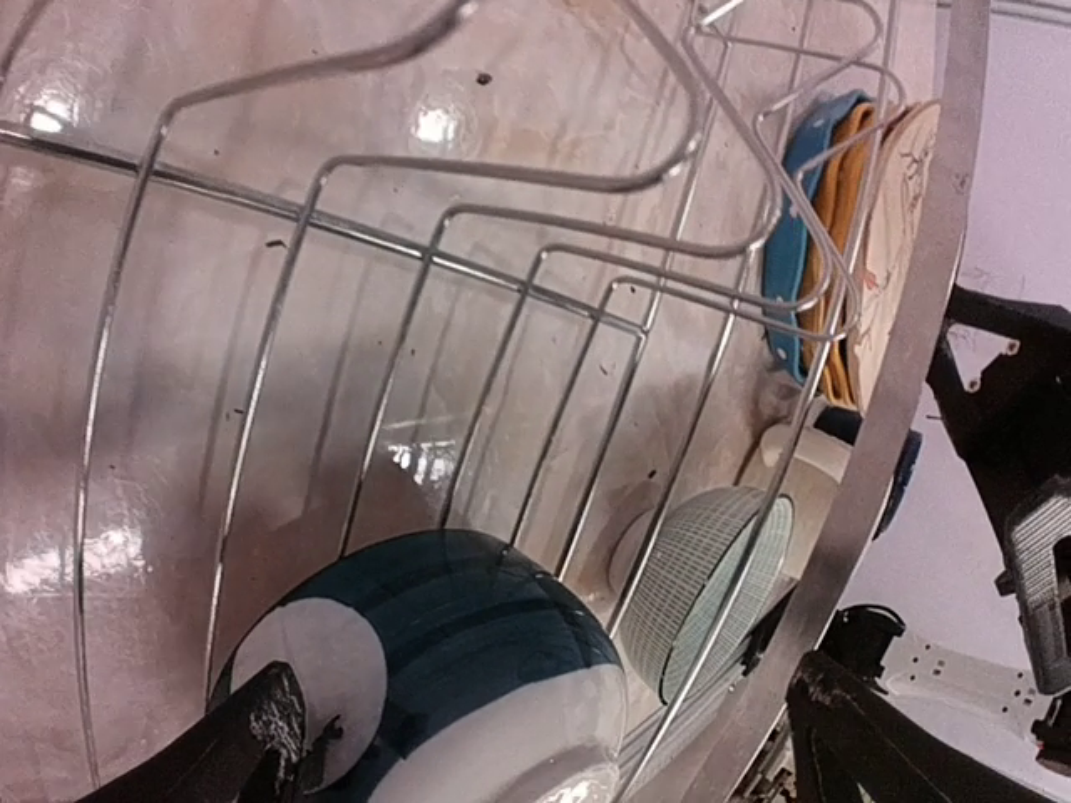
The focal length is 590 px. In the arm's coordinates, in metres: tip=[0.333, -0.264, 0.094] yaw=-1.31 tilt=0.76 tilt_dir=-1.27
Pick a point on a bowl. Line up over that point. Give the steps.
Bowl: pixel (435, 670)
Going straight down, the gripper lands at: (483, 646)
Offset right in the image ≈ -0.011 m
Offset up in the image ≈ 0.001 m
Image right, in the arm's axes = (cos(yaw), sin(yaw)) = (cos(-1.31), sin(-1.31)) = (0.258, -0.966)
Image up, in the arm's axes = (-sin(yaw), cos(yaw)) = (0.966, 0.258)
Move = offset right × image right + offset up × image up = -0.011 × (0.258, -0.966) + 0.001 × (0.966, 0.258) = (-0.002, 0.011) m
Target = tip + move = (0.333, -0.264) + (-0.002, 0.011) = (0.331, -0.253) m
Length of the move = √((-0.002)² + 0.011²) = 0.011 m
Lined up before moving (within 0.02 m)? 0.011 < 0.02, so yes
